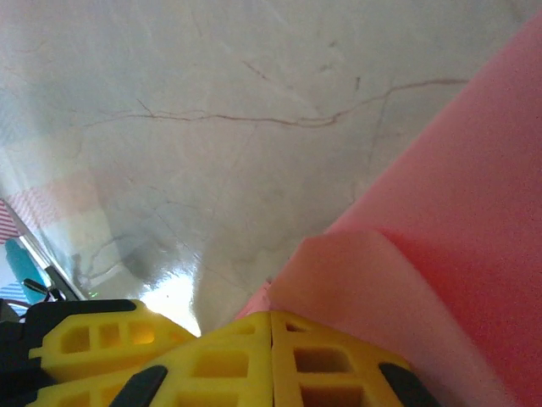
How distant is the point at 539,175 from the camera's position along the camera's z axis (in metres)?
0.038

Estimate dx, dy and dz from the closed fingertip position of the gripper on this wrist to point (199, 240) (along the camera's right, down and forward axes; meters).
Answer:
(-0.023, -0.024, 0.014)

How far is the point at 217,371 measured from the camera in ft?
0.236

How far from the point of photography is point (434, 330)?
0.182 feet

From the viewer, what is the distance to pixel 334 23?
4.7 cm

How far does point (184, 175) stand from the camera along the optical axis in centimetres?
9.6

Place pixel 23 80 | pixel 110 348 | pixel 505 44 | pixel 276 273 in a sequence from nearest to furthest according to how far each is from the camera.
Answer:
1. pixel 505 44
2. pixel 276 273
3. pixel 110 348
4. pixel 23 80

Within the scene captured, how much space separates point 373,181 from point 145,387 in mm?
52

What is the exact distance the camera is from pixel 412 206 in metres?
0.050

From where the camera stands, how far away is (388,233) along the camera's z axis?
0.182 ft

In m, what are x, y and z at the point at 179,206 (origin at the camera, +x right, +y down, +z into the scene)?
(-0.028, 0.001, 0.106)

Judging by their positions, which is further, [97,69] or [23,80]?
[23,80]

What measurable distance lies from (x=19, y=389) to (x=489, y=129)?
0.492ft

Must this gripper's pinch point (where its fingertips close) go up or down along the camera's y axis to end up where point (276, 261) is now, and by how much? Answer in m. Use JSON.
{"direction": "up", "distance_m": 0.021}

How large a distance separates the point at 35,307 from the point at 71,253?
18.9 cm

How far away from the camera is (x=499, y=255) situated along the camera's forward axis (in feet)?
0.144

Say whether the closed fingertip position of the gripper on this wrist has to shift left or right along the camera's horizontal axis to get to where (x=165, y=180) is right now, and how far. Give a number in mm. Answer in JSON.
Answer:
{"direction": "left", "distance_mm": 34}

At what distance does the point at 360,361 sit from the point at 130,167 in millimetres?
98

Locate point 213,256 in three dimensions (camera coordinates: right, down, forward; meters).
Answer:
(-0.017, 0.016, 0.104)

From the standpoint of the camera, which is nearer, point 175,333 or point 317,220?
point 317,220

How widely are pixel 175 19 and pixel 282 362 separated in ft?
0.241

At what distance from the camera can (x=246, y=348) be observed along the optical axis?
0.070 metres

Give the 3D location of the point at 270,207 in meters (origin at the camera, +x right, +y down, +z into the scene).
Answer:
(0.001, 0.001, 0.075)

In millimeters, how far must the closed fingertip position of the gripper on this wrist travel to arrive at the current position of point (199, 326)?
60

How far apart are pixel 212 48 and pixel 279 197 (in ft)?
0.108

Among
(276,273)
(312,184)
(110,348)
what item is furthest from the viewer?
(110,348)

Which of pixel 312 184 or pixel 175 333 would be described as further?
pixel 175 333
